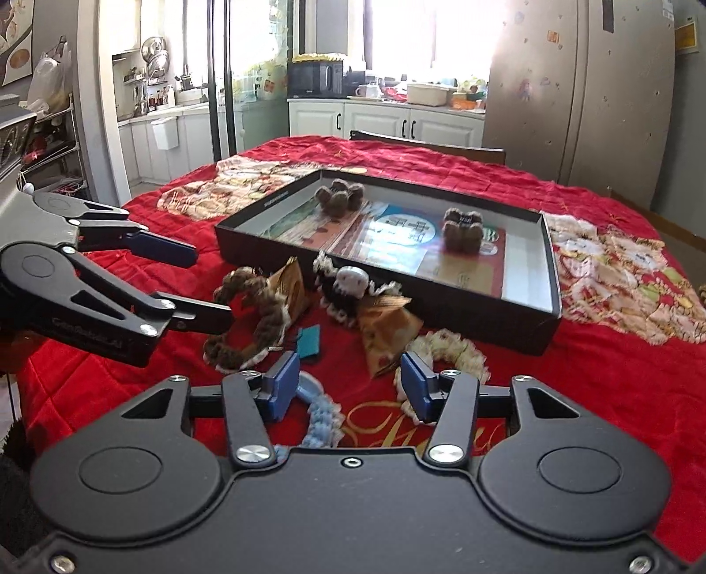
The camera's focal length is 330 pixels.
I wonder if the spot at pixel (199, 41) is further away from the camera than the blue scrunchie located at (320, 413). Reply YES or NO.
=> YES.
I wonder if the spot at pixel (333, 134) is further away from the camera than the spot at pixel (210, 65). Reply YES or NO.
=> YES.
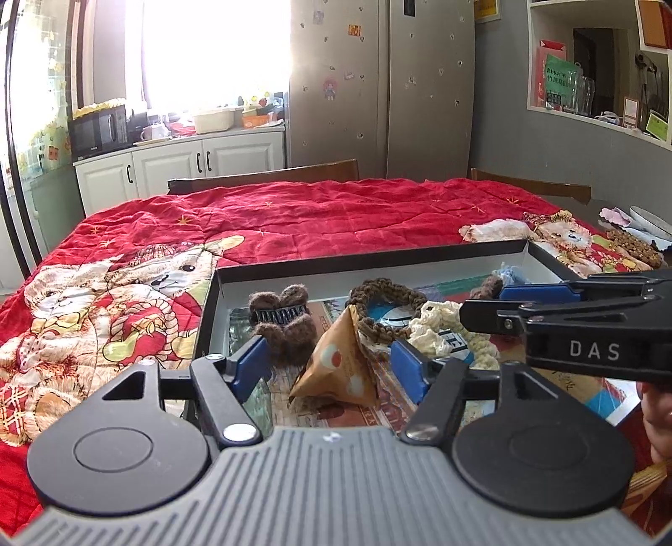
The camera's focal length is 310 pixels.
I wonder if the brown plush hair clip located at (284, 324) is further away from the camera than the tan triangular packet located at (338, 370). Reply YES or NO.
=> YES.
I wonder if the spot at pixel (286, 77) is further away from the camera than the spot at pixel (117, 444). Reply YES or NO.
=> YES.
